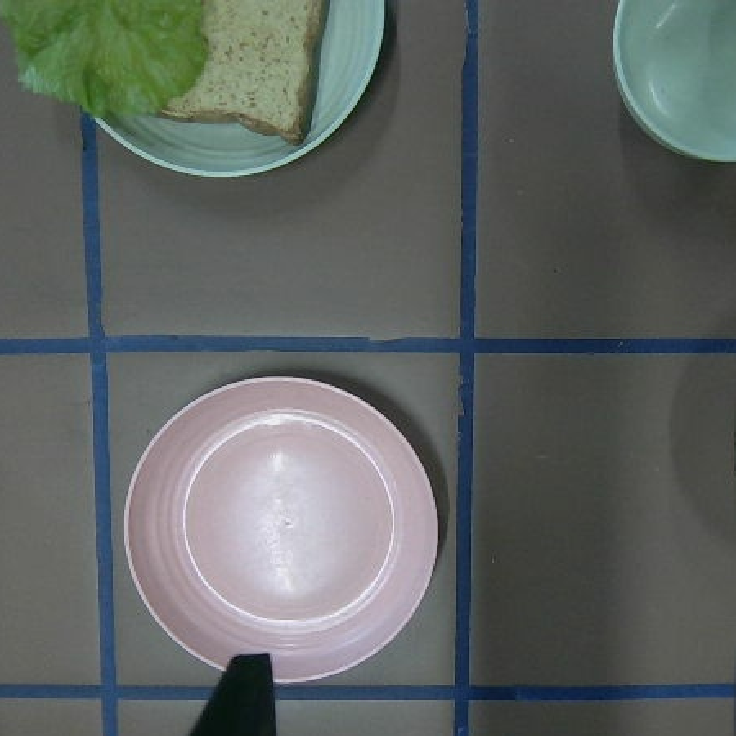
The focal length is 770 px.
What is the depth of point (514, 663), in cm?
53.6
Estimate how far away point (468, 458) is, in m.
0.52
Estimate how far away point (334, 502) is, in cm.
51.9
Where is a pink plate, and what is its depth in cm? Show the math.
Location: (282, 527)
Edge pixels: (127, 491), (434, 564)
Apparent size = sqrt((434 - 127)^2 + (564 - 491)^2) = 316 px
True size ≈ 20.8 cm
Depth = focal length * true size / apparent size = 770 * 20.8 / 316 = 50.7 cm
